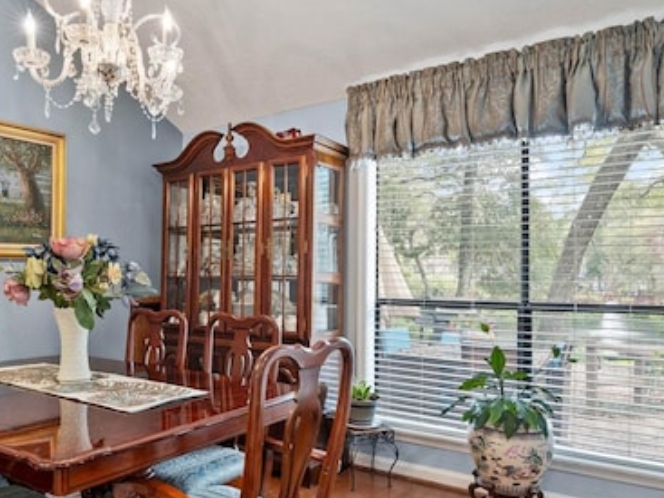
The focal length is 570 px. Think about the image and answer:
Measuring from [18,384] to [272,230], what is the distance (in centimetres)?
176

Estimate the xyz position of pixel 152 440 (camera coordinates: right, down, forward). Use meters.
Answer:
(-0.46, 0.49, 1.39)

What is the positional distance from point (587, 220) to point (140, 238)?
9.65 ft

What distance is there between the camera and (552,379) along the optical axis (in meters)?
3.01

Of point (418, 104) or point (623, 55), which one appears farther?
point (418, 104)

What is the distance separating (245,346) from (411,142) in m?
1.54

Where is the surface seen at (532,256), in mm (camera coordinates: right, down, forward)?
(1062, 46, 3107)

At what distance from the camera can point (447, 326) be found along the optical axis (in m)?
3.36

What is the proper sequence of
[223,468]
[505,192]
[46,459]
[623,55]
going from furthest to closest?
[505,192] > [623,55] > [223,468] > [46,459]

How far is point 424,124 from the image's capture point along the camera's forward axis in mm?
3195

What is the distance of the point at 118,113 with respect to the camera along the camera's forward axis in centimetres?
400

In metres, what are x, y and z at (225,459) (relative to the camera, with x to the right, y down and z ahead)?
(-0.42, 0.82, 2.14)

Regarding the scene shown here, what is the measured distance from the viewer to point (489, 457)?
272cm

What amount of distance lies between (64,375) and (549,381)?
236cm

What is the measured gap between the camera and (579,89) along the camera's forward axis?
9.06 feet

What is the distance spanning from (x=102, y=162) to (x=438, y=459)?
293 centimetres

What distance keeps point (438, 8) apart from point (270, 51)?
1064 mm

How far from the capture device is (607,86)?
2.71m

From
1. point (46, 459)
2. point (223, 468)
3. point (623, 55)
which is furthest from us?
point (623, 55)

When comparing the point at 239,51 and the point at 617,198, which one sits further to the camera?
the point at 239,51

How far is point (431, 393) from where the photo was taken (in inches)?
133

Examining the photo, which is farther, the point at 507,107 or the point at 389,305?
the point at 389,305

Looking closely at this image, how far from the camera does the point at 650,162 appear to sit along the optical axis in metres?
2.82
